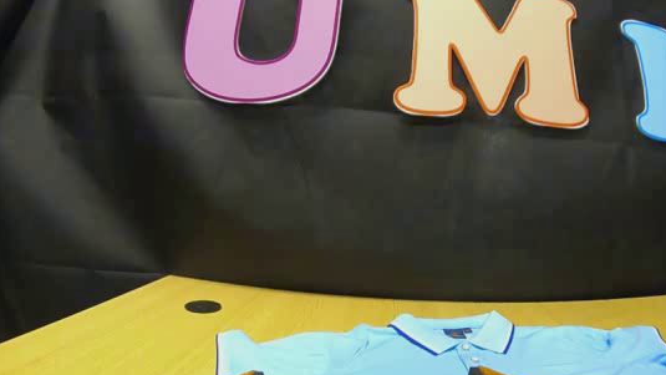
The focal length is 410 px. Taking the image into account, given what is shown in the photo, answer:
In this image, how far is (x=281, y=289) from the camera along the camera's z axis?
63.1 cm

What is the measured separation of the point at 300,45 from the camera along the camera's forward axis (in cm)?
61.5

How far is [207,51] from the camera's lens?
0.629m

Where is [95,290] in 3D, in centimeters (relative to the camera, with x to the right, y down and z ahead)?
(-45.1, 20.8, 62.8)

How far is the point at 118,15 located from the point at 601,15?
0.944m

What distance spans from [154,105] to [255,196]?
260 mm

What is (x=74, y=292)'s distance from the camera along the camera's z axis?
0.630 m

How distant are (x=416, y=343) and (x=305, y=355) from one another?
132mm

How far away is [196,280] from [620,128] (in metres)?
0.812

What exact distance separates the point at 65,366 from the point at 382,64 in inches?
24.63

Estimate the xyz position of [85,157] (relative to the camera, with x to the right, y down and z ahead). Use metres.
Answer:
(-0.462, -0.069, 0.637)

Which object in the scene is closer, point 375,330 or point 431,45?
point 375,330

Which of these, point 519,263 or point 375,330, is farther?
point 519,263

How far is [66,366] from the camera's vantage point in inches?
11.28

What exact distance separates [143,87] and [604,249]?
87.5 cm

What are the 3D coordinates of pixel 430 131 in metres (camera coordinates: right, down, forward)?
(0.149, -0.100, 0.599)

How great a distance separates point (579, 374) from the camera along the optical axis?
311 millimetres

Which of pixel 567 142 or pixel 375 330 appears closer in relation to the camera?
pixel 375 330

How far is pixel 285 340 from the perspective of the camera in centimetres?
42.8

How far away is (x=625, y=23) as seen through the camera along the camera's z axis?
567 mm

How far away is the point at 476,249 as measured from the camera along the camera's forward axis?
593mm
